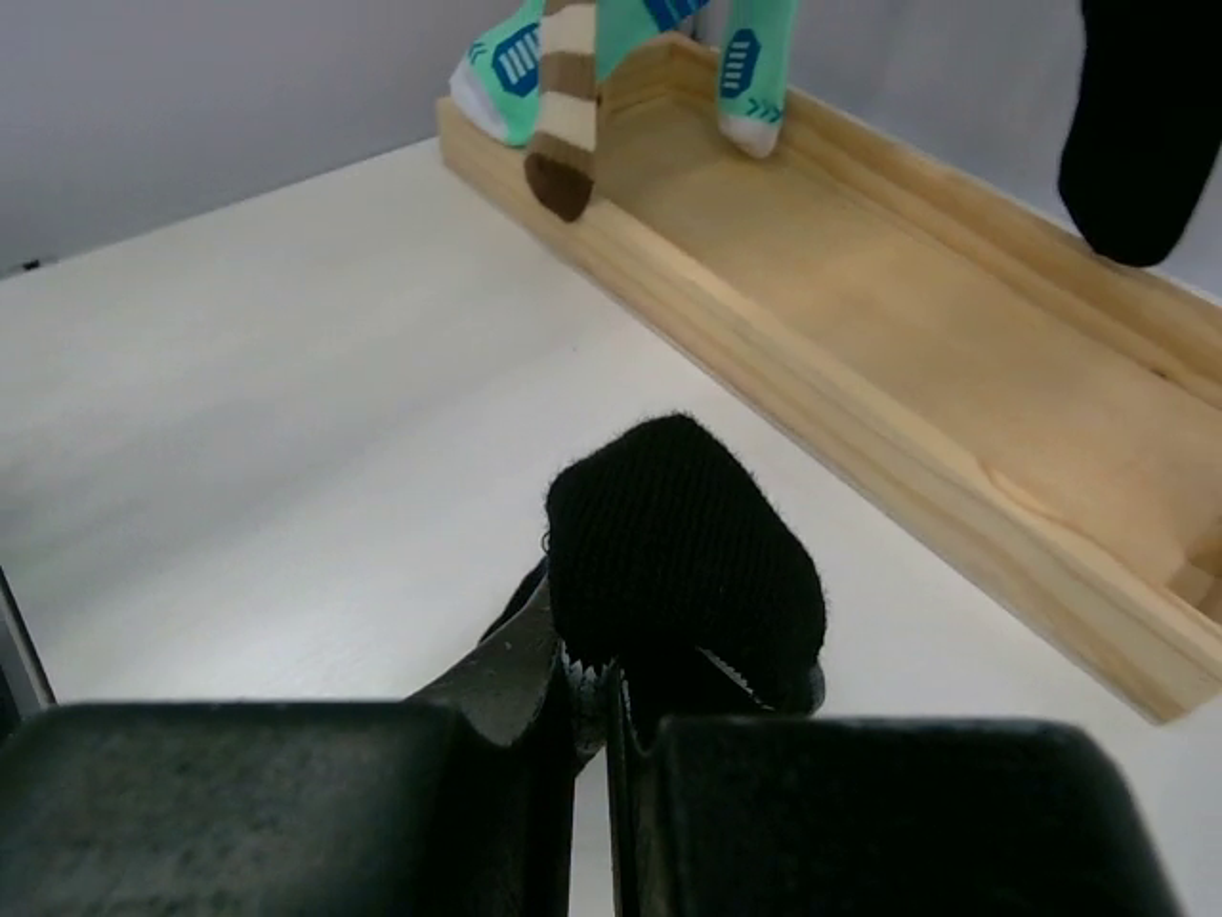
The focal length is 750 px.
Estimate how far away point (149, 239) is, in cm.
50.0
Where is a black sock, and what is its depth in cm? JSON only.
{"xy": [1142, 142], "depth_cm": 40.4}
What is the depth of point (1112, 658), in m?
0.318
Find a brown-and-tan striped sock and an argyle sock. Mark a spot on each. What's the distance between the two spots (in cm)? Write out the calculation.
Brown-and-tan striped sock: at (566, 132), depth: about 42.3 cm
Argyle sock: at (753, 81), depth: about 53.8 cm
Difference across the image: about 15.7 cm
Depth difference = 53.8 - 42.3 = 11.5 cm
Straight-line distance = sqrt(difference across the image^2 + depth difference^2) = sqrt(15.7^2 + 11.5^2) = 19.5 cm
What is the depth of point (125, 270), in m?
0.477
